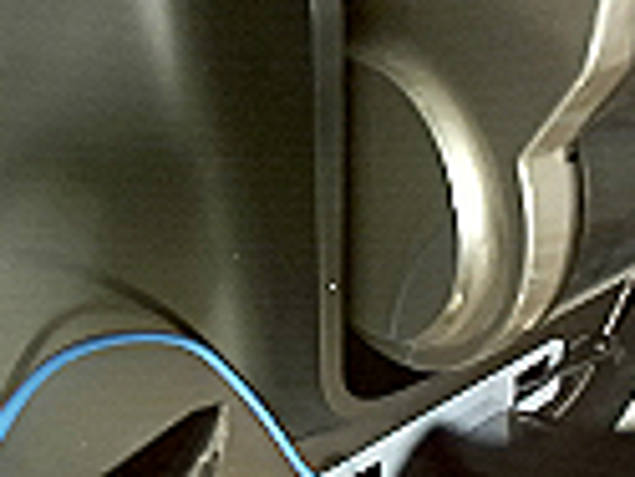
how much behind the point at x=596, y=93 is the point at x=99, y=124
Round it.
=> Around 4 centimeters deeper.
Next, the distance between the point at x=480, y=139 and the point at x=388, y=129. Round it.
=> Around 3 centimeters, point to point.
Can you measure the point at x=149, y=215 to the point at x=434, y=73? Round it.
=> My estimate is 10 centimeters.
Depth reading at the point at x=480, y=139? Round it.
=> Roughly 12 centimeters from the viewpoint.
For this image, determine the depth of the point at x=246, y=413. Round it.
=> The point at x=246, y=413 sits about 20 centimeters away.
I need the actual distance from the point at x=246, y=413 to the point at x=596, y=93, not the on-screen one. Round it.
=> ~17 centimeters
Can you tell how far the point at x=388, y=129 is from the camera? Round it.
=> I'd say 13 centimeters.
